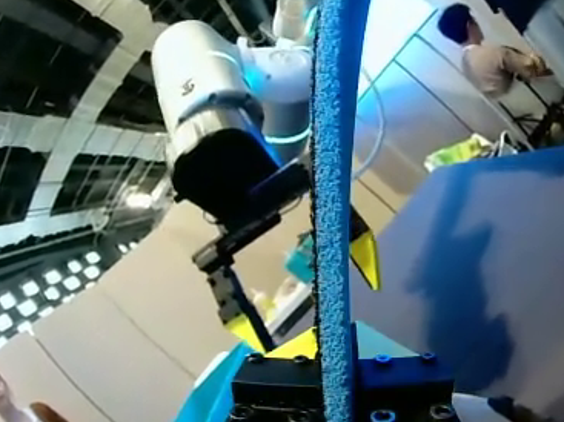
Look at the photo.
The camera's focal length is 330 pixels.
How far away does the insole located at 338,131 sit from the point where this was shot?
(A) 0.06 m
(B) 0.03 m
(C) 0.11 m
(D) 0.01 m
(A) 0.06 m

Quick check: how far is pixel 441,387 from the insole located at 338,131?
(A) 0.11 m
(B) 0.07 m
(B) 0.07 m

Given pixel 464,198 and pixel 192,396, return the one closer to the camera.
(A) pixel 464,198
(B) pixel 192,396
(A) pixel 464,198

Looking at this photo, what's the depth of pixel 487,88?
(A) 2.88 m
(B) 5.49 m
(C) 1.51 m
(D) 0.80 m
(C) 1.51 m

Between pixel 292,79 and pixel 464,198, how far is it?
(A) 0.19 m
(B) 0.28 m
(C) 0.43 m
(C) 0.43 m

